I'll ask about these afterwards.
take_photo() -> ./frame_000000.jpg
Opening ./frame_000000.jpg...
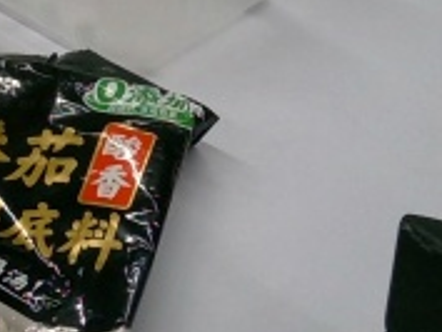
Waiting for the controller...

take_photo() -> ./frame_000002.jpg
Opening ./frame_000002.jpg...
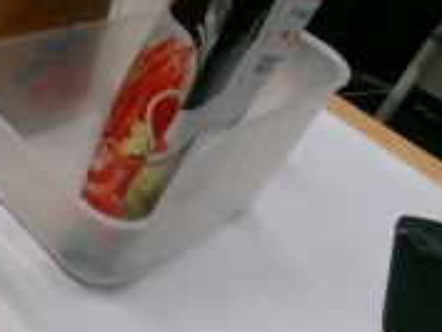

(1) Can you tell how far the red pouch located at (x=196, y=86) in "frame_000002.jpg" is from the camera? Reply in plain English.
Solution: Measured from the camera, the red pouch located at (x=196, y=86) in "frame_000002.jpg" is 16.6 cm away.
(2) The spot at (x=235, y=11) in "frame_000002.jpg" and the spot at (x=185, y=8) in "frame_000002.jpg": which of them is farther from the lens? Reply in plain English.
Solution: Measured from the camera, the farther of the spot at (x=235, y=11) in "frame_000002.jpg" and the spot at (x=185, y=8) in "frame_000002.jpg" is the spot at (x=185, y=8) in "frame_000002.jpg".
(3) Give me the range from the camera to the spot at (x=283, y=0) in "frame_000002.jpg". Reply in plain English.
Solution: Along the camera's viewing axis, the spot at (x=283, y=0) in "frame_000002.jpg" is 15.6 cm out.
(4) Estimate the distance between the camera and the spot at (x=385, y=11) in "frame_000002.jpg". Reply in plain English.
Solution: The camera is separated from the spot at (x=385, y=11) in "frame_000002.jpg" by 205.8 cm.
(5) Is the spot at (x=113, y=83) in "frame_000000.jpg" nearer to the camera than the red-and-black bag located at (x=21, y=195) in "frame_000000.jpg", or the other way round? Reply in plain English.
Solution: Comparing the red-and-black bag located at (x=21, y=195) in "frame_000000.jpg" and the spot at (x=113, y=83) in "frame_000000.jpg", the smaller distance from the camera belongs to the red-and-black bag located at (x=21, y=195) in "frame_000000.jpg".
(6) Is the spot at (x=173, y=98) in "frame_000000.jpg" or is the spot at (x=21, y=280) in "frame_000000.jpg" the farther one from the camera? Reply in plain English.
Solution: Between the spot at (x=173, y=98) in "frame_000000.jpg" and the spot at (x=21, y=280) in "frame_000000.jpg", the greater distance from the camera belongs to the spot at (x=173, y=98) in "frame_000000.jpg".
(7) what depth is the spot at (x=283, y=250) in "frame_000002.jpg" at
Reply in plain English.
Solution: Looking through the camera, the spot at (x=283, y=250) in "frame_000002.jpg" is about 29.3 cm away.
